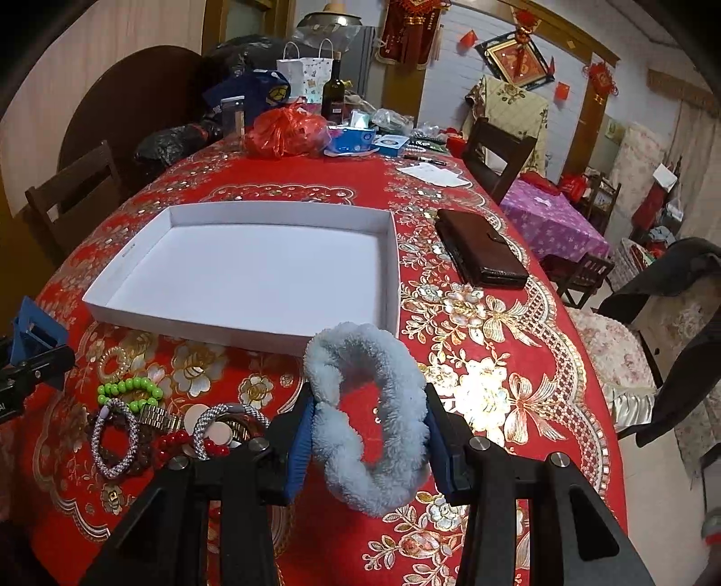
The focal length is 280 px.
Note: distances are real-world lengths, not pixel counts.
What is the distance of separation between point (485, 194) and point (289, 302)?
523mm

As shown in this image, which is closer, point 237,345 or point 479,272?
point 237,345

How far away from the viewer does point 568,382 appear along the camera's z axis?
219mm

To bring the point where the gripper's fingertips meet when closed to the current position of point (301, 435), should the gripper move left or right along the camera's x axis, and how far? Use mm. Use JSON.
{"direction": "left", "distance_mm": 21}

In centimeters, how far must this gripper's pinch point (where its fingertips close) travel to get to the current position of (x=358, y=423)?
6.6

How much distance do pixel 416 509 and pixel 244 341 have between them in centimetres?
17.1

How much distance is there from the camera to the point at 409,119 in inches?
33.62

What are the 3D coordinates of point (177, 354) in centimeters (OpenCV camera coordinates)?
(-16.1, 3.0, 20.1)

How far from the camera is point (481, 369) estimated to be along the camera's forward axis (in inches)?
8.80

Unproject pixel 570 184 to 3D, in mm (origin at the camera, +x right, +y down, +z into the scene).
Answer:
(2286, -1496, 2143)

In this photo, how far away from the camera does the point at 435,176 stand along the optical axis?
57.1 cm

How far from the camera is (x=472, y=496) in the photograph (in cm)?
6.2

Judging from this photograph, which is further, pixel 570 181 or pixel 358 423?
pixel 570 181

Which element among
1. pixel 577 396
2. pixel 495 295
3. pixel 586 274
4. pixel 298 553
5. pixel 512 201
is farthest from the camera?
pixel 512 201

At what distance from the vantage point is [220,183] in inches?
18.32

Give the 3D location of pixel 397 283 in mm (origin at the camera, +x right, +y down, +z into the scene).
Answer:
(30, -32, 236)

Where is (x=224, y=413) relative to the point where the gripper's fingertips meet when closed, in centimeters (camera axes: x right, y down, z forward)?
(-8.9, 2.3, 2.5)

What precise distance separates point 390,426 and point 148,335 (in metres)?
0.247

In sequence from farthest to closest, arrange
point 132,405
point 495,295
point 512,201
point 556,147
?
point 556,147 → point 512,201 → point 495,295 → point 132,405

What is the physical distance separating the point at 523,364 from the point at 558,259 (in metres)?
1.558

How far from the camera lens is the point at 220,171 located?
1.704 ft

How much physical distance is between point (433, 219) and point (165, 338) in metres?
0.395

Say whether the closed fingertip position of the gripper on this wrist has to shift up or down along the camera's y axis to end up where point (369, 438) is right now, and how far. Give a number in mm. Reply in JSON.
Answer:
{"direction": "down", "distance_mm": 44}

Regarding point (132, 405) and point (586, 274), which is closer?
point (132, 405)

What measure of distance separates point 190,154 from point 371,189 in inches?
30.61

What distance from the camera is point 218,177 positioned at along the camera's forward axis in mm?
488

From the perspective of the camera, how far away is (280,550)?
0.390ft
